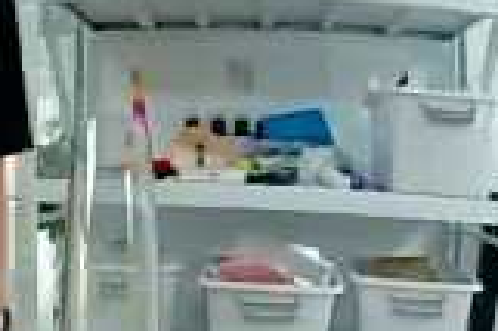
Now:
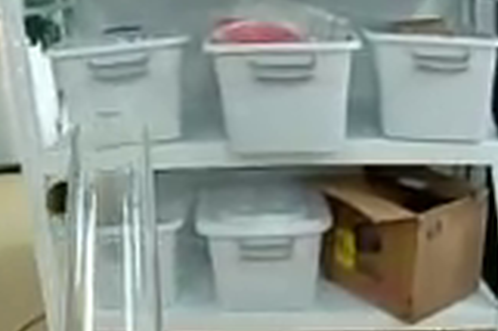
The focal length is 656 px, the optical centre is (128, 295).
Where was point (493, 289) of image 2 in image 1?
out of view
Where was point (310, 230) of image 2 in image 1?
out of view
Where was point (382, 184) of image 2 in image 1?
out of view
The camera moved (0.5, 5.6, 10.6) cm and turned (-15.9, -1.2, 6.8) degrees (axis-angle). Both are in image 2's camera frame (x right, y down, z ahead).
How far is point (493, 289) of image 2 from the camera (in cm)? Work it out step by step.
In image 1: out of view, so can't triangulate
Estimated depth ≈ 155.5 cm
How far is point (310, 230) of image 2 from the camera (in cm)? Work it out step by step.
In image 1: out of view, so can't triangulate
Estimated depth ≈ 141.6 cm
